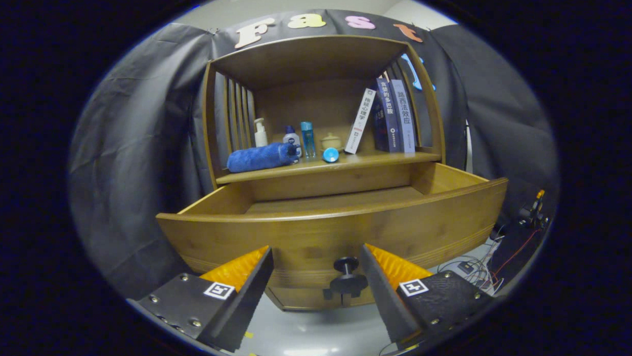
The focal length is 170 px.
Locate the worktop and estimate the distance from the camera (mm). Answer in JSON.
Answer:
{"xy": [375, 159], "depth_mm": 354}

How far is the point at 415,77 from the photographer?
0.634 metres

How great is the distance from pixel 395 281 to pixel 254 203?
47.6 centimetres

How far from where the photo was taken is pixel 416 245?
0.148 meters

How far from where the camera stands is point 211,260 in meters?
0.164

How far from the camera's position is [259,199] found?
0.491 metres

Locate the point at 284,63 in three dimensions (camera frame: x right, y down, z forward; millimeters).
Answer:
(-103, -430, 413)

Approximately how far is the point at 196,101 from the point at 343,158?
2.686 ft

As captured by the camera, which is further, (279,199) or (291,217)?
(279,199)

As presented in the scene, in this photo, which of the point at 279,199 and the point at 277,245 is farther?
the point at 279,199

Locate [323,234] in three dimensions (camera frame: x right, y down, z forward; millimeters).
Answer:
(6, 59, 145)

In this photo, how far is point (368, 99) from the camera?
1.511 ft

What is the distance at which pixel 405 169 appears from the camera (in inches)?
17.59

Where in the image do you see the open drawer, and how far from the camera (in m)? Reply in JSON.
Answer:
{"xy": [334, 230], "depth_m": 0.144}

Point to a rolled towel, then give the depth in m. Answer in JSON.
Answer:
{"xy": [262, 156], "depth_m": 0.383}

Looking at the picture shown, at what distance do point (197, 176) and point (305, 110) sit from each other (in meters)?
0.600

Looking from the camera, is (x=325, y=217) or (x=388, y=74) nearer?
(x=325, y=217)

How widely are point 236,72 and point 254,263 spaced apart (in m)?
0.601

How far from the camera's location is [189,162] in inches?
24.42

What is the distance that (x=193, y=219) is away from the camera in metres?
0.153
